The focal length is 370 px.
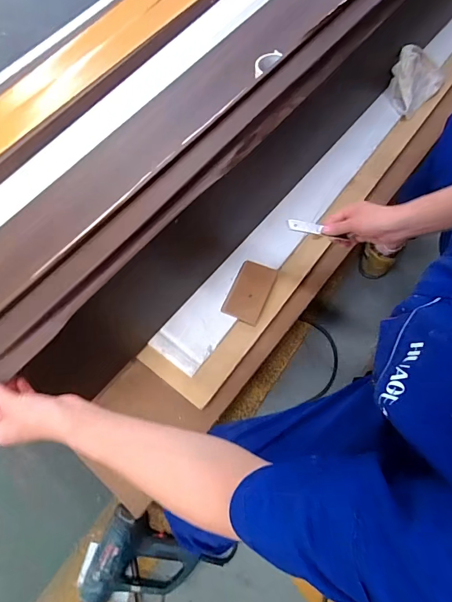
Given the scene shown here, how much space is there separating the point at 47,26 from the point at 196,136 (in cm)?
174.8

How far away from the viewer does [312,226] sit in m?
0.62

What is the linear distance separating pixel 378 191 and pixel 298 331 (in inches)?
15.85

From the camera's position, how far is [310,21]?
129.3 centimetres

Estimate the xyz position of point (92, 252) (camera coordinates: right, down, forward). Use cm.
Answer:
(-18.2, -6.6, 50.7)

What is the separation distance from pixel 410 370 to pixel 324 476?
0.11 m

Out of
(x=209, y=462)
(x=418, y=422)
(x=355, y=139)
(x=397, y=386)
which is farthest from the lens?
(x=355, y=139)

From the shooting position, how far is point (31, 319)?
47.9cm

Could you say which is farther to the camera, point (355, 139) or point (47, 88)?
point (47, 88)

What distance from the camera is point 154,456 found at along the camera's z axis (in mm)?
381

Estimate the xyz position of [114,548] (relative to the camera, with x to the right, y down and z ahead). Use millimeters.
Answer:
(-224, 498, 747)

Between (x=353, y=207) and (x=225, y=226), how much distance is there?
1.079 ft

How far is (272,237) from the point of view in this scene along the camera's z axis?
84.1 centimetres

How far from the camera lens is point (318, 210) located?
0.88 m

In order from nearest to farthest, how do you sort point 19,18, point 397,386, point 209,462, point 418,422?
1. point 418,422
2. point 397,386
3. point 209,462
4. point 19,18

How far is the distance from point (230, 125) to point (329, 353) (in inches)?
23.77

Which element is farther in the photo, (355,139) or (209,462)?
(355,139)

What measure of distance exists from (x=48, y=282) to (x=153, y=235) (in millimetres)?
157

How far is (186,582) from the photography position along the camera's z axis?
0.78 metres

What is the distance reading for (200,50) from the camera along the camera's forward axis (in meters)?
1.24

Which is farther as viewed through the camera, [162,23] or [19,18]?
[19,18]

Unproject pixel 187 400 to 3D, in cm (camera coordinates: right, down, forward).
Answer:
(-7.7, 19.9, 74.4)

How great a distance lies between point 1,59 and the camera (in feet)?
5.43
